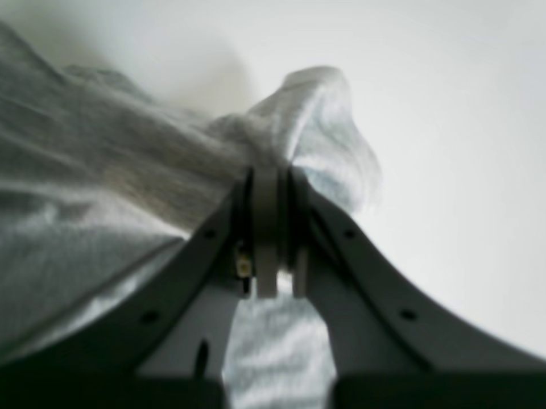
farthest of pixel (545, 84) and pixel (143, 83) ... pixel (545, 84)
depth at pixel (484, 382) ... 1.5 inches
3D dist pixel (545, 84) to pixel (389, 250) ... 8.8 inches
